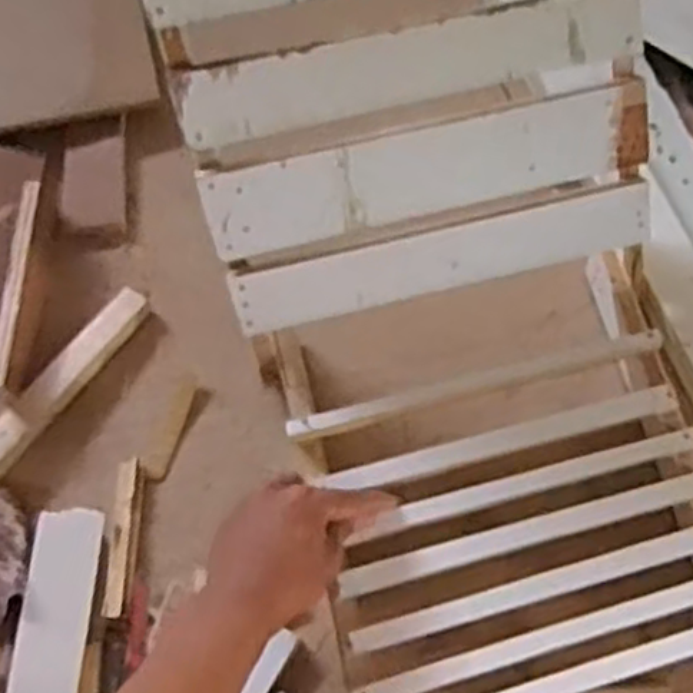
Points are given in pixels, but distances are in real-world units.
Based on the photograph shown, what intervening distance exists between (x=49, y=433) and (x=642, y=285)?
0.50 meters

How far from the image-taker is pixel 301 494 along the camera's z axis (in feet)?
2.05

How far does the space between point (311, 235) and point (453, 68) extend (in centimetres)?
15.7

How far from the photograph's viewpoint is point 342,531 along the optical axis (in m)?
0.65

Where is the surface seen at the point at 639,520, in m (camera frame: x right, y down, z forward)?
(0.217, 0.129, 0.669)

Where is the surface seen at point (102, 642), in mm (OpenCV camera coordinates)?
(-178, 219, 719)

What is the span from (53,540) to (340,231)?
315 millimetres

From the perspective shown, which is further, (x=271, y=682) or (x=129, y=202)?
(x=129, y=202)

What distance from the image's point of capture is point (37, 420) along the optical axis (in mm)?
779

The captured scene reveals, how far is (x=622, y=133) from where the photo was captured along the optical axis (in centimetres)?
68.0

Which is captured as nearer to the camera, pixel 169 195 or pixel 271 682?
pixel 271 682

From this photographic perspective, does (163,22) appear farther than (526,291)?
No

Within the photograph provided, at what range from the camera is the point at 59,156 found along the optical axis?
0.89m

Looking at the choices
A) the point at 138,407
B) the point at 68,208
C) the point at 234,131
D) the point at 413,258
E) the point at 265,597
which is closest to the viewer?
the point at 265,597

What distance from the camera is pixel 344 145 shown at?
658 mm

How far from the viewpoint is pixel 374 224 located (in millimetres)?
688

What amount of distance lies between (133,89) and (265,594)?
53.7cm

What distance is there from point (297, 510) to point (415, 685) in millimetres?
148

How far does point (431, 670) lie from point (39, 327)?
43.7 cm

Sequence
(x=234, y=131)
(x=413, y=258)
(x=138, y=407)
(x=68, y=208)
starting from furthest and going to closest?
(x=68, y=208)
(x=138, y=407)
(x=413, y=258)
(x=234, y=131)

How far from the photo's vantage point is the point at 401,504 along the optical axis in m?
0.68

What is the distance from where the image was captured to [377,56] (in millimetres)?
628

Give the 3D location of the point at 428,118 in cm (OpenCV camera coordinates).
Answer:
(5.9, -16.1, 65.3)
